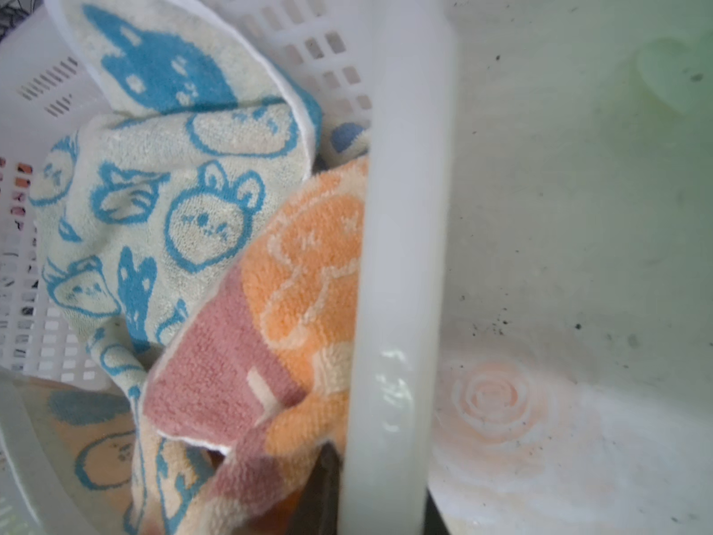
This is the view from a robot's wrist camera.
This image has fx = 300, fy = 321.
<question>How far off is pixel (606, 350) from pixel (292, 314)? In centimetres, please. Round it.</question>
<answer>13 centimeters.</answer>
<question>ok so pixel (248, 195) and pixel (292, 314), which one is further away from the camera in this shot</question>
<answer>Pixel (248, 195).</answer>
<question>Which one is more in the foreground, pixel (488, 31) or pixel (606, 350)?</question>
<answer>Pixel (606, 350).</answer>
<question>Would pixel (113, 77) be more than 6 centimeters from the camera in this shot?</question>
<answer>Yes.</answer>
